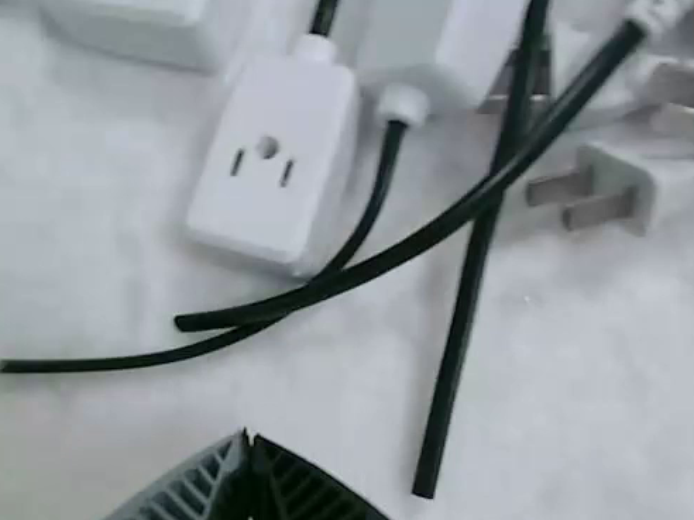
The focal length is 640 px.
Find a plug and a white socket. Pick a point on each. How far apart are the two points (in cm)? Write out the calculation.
Plug: pixel (625, 186), depth ≈ 11.6 cm
White socket: pixel (274, 165), depth ≈ 12.5 cm
Offset in the image plane ≈ 6.4 cm
Depth offset = 12.5 - 11.6 = 0.9 cm
Straight-line distance = √(offset in the image plane² + depth offset²) = √(6.4² + 0.9²) = 6.5 cm
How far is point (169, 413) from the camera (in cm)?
13.9
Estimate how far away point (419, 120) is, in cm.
12.4
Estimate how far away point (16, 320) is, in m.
0.150
